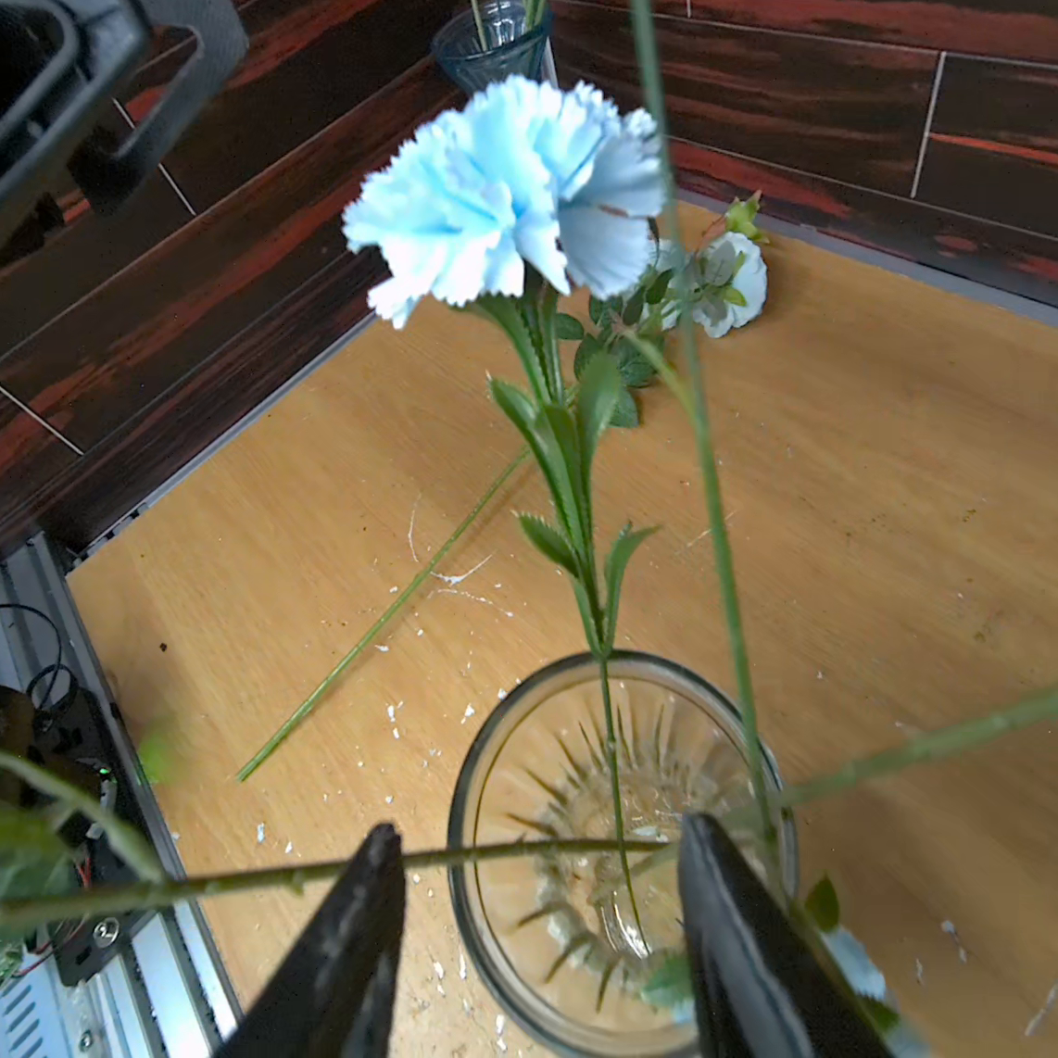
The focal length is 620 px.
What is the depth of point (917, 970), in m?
0.302
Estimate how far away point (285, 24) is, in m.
0.584
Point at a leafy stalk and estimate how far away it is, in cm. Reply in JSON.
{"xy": [270, 754], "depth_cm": 44.9}
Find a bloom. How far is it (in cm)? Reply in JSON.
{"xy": [530, 175], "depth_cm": 13.5}
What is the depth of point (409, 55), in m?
0.674
